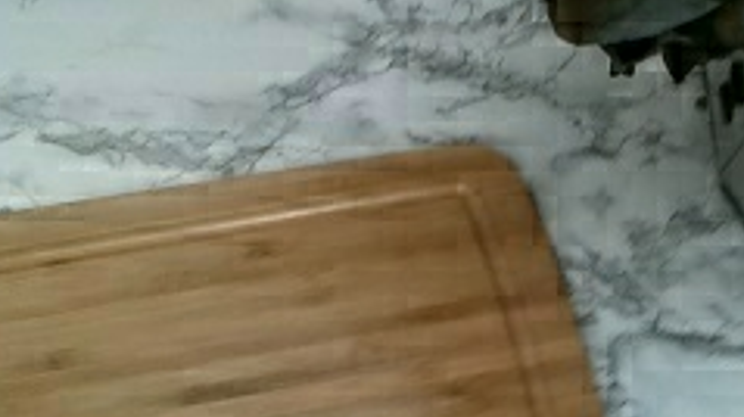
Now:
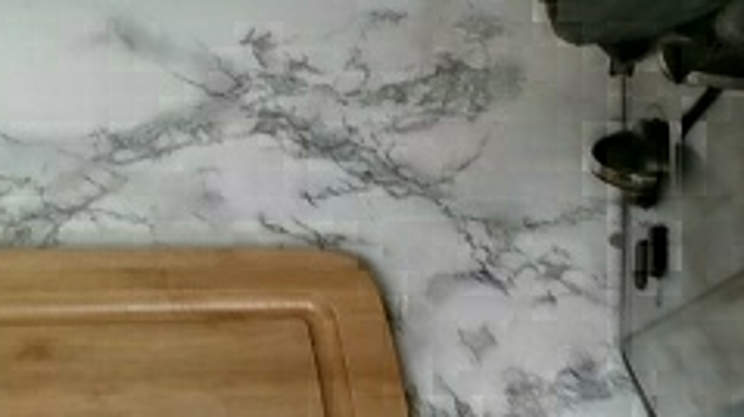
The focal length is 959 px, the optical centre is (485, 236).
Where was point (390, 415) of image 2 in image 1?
[539, 262]
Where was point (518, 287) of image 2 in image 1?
[624, 155]
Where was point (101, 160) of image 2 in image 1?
[276, 108]
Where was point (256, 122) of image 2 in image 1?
[390, 60]
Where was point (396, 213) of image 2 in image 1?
[514, 112]
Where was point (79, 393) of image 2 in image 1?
[297, 277]
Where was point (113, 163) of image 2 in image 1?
[286, 109]
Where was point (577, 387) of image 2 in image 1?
[686, 227]
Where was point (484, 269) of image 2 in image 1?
[592, 145]
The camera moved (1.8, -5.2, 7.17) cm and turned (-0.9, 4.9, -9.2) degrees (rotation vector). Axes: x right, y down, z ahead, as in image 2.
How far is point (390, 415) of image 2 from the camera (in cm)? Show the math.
Same point in image 1: (539, 262)
Lens distortion: small
With the camera's turn undone = (539, 262) rotated by (0.9, -4.9, 9.2) degrees = (454, 249)
Disparity in y = 249 - 415 = -166 px
Pixels from centre = 249 - 236 = 13 px
Depth = (focal length * move down - pixels from centre * move ahead) / disparity = (959 * (-5.2) - 13 * 7.17) / (-166) = (-4986.8 - 93.21) / (-166) = -5080.01 / (-166) = 30.6 cm
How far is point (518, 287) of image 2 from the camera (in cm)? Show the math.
Same point in image 1: (624, 155)
Lens distortion: small
With the camera's turn undone = (624, 155) rotated by (0.9, -4.9, 9.2) degrees = (554, 157)
Disparity in y = 157 - 287 = -130 px
Pixels from centre = 157 - 236 = -79 px
Depth = (focal length * move down - pixels from centre * move ahead) / disparity = (959 * (-5.2) - (-79) * 7.17) / (-130) = (-4986.8 - (-566.43)) / (-130) = -4420.37 / (-130) = 34.0 cm
